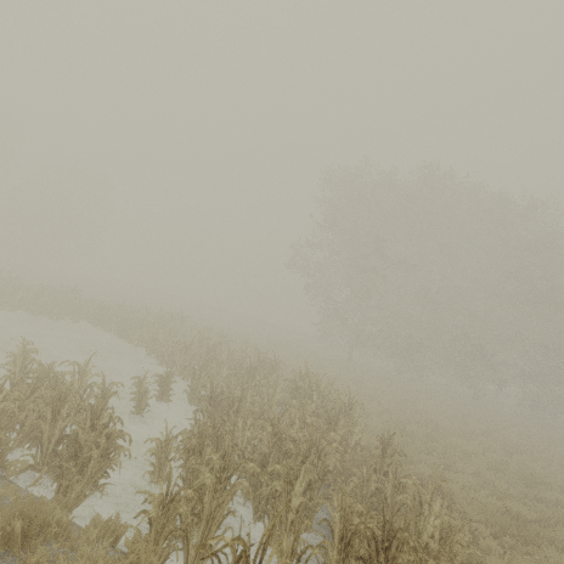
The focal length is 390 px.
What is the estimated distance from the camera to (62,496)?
6379mm

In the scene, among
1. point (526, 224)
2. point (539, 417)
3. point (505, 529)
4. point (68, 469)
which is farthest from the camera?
point (526, 224)

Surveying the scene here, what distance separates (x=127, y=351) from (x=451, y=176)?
85.7 ft

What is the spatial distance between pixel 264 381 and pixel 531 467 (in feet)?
35.4

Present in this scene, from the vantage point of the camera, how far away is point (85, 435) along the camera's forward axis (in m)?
6.72

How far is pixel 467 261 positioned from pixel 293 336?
21.6 metres

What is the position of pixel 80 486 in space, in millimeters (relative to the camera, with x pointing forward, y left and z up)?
(6401, 3338, -3363)

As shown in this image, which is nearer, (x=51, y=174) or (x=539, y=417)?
(x=539, y=417)

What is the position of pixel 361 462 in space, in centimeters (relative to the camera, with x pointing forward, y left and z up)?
(1158, -220, -506)

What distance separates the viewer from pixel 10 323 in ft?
64.6

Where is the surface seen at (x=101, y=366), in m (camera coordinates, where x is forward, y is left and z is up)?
(16.92, 8.04, -3.71)

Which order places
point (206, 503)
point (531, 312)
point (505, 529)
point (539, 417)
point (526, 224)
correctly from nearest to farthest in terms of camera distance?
point (206, 503), point (505, 529), point (531, 312), point (539, 417), point (526, 224)

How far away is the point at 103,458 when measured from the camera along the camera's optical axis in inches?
266

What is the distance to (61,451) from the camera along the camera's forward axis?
267 inches

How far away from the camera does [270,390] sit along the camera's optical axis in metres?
12.8

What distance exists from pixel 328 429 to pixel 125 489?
5.13 meters

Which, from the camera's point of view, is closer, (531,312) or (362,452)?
(362,452)

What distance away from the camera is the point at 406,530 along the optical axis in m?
5.89

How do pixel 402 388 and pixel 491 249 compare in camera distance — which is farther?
pixel 491 249

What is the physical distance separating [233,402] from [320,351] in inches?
1157
